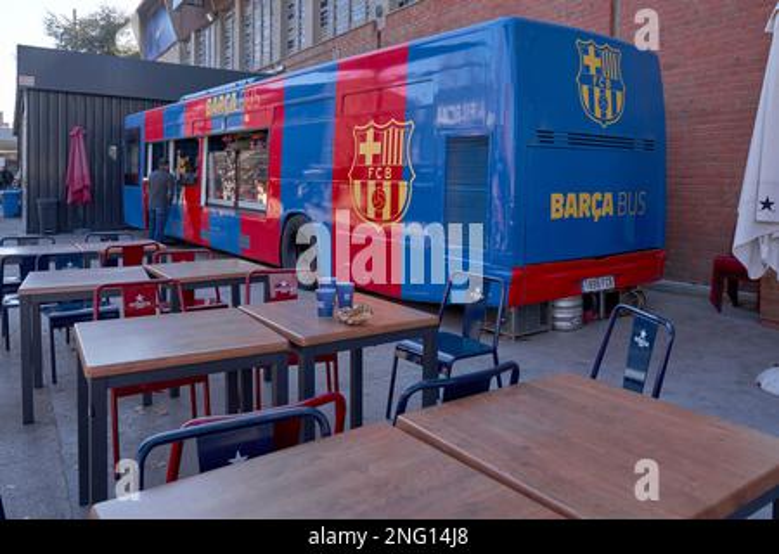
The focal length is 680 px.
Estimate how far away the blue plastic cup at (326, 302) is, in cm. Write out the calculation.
Edge pixels: (326, 288), (326, 317)
Actual size ≈ 15.0 cm
Size in the image = 317 - 288 = 29 px
Depth = focal length × actual size / size in the image = 680 × 15.0 / 29 = 351.7 cm
